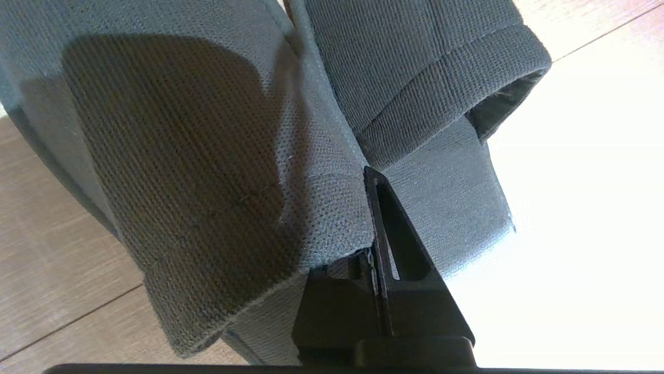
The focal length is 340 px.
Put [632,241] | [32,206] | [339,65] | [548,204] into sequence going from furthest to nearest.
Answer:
1. [632,241]
2. [548,204]
3. [339,65]
4. [32,206]

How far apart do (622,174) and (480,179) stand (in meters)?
0.217

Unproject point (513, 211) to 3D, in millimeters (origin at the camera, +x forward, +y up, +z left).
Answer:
(247, -18, -135)

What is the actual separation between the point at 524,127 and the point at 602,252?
0.498 ft

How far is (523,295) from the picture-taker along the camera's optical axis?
0.826 feet

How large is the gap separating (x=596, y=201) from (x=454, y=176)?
7.63 inches

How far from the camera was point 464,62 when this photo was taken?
13.6 centimetres

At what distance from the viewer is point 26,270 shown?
0.127m

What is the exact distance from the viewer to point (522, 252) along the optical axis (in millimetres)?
250

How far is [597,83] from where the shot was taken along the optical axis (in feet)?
0.957

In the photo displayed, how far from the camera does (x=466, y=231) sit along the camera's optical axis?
7.45 inches

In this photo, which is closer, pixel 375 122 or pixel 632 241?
pixel 375 122

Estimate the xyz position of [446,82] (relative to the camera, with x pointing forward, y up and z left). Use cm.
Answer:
(13.8, 4.4, -4.8)

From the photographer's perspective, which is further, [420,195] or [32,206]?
[420,195]

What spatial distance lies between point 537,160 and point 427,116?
0.544 ft

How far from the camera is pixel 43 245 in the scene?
12.9cm

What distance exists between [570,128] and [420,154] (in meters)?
0.177

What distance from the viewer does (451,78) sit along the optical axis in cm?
13.7

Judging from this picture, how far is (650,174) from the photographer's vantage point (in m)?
0.334

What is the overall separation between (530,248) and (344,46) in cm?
21.0

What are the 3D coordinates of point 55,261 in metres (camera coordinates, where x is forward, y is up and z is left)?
(0.131, -0.029, 0.109)

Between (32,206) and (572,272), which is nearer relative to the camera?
(32,206)

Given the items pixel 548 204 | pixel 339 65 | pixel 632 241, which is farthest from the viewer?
pixel 632 241
